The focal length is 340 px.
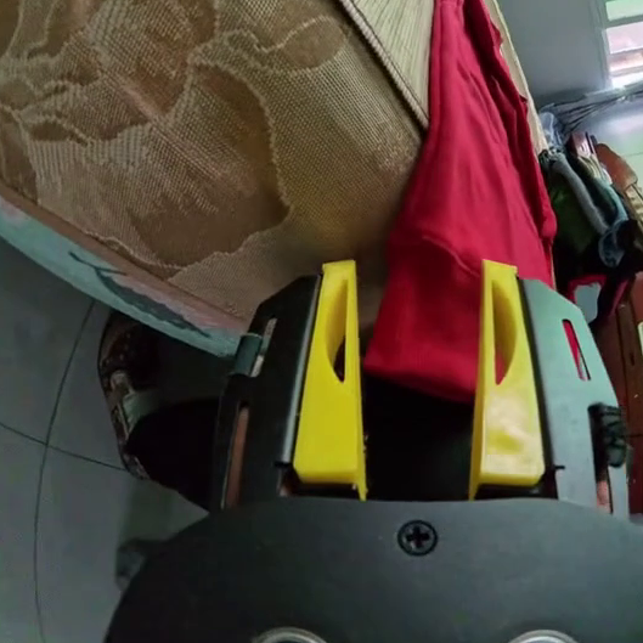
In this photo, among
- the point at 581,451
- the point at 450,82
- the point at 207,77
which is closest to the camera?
the point at 581,451

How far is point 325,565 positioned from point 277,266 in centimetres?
16.7

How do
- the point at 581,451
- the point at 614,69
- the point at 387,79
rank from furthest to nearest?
the point at 614,69 > the point at 387,79 > the point at 581,451

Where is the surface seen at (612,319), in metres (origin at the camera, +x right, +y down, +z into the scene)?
(1.416, 0.036, 1.292)

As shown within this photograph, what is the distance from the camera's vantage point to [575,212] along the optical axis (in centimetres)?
92.5

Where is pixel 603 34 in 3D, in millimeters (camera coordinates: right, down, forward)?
(1919, -2080, 1306)

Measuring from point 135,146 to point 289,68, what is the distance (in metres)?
0.075

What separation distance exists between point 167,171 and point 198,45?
2.21 inches

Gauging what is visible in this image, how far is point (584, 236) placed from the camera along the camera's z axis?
0.959 metres

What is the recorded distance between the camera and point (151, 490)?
0.591m

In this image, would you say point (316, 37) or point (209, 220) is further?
point (209, 220)

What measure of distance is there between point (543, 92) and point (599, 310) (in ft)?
6.687

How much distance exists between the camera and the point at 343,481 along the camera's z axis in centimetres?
6.8

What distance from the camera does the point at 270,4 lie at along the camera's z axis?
0.104 m

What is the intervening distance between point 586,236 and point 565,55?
1.991 meters

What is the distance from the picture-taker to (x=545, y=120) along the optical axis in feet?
6.229

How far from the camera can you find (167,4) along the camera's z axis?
91 millimetres

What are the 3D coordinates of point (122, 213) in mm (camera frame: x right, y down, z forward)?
(-103, -49, 156)

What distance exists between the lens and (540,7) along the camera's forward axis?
1361 millimetres

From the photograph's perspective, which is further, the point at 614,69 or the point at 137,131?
the point at 614,69

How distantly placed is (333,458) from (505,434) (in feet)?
0.121

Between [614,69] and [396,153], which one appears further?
[614,69]

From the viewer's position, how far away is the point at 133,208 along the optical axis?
15.5cm
